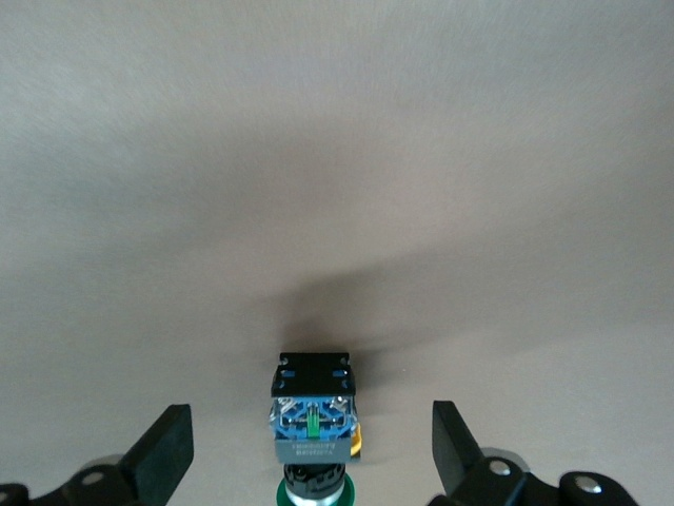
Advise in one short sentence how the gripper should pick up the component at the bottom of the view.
Close the fingers gently on the sides of its body, without squeezing the clear plastic part too hard.
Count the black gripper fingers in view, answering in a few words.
Two gripper fingers.
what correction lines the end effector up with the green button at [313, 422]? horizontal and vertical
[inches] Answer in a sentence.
Relative to where the gripper currently aims, the green button at [313, 422] lies 0.0 inches to the left and 0.3 inches down.
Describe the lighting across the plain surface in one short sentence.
The light is soft and uneven, with blurry shadows spread over the pale surface.
